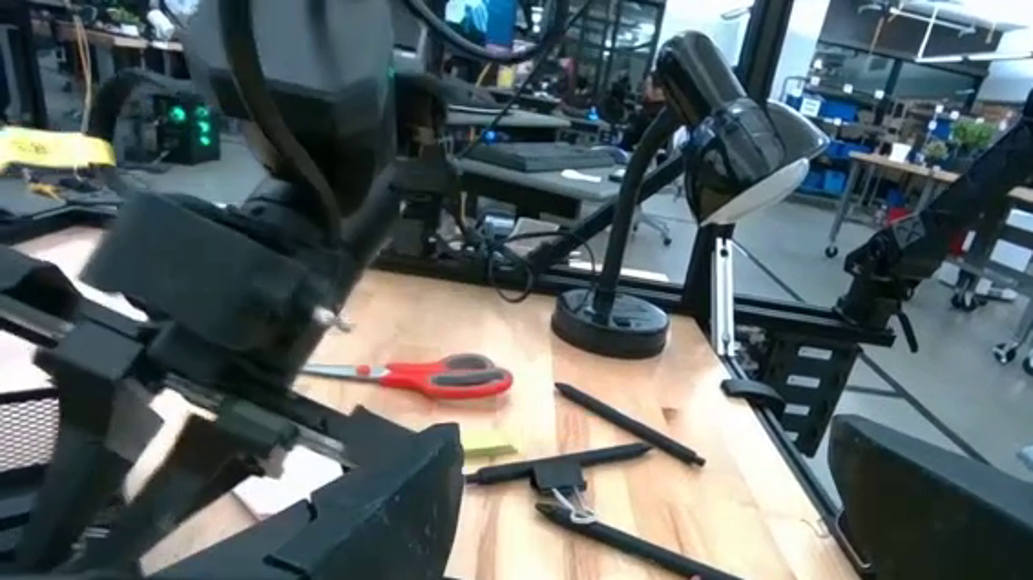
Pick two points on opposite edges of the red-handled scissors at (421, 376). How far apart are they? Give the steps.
Actual size: about 14.7 cm
Edges: (322, 376), (511, 376)
Size in the image = 511 - 322 = 189 px
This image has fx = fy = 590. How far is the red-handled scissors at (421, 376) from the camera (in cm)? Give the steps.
Depth = focal length * actual size / size in the image = 590 * 14.7 / 189 = 45.9 cm
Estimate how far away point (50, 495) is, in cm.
19.4
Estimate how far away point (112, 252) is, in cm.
17.1
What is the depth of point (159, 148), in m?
4.023
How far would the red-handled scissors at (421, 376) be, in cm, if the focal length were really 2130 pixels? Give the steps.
Depth = focal length * actual size / size in the image = 2130 * 14.7 / 189 = 165.7 cm
